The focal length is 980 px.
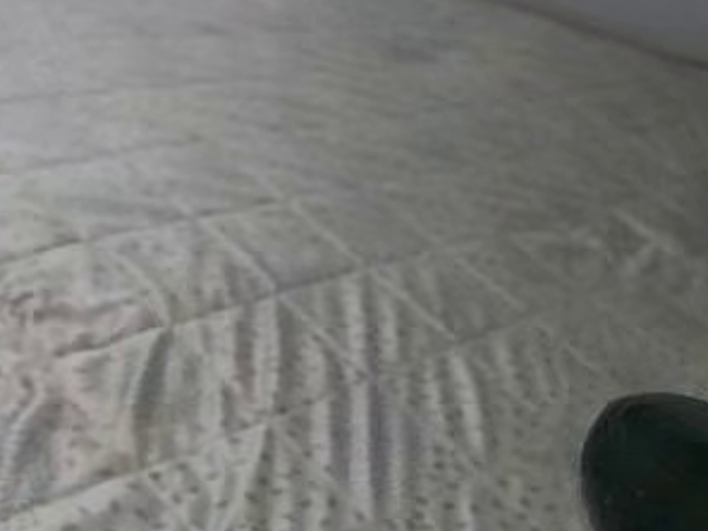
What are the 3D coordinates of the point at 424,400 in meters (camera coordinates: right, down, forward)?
(0.047, 0.094, 0.676)

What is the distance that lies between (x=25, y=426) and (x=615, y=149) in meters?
0.84

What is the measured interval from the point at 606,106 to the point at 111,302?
2.705 feet

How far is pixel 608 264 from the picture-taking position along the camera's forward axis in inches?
37.25

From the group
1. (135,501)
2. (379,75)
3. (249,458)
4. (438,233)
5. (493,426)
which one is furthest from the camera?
(379,75)

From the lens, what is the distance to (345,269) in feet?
2.55

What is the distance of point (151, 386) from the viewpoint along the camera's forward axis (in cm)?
59.1

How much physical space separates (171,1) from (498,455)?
675mm

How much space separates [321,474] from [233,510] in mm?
69

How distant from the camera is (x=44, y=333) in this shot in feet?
1.95

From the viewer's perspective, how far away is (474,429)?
2.201 feet

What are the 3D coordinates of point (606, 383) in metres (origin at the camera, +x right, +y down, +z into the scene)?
(0.193, 0.093, 0.776)

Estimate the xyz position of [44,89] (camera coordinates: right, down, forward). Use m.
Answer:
(-0.272, -0.154, 0.843)

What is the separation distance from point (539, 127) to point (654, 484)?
1088 millimetres

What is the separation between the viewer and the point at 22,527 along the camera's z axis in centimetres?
47.5

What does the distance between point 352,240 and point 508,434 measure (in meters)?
0.22

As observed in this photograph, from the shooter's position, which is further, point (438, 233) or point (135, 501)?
point (438, 233)

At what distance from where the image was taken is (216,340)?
64.9 cm

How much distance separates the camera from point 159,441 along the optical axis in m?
0.56

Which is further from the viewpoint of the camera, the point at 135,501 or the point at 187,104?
the point at 187,104

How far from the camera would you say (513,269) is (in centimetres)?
87.1

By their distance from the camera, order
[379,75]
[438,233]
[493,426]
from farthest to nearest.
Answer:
[379,75] → [438,233] → [493,426]

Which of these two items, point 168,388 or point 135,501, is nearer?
point 135,501
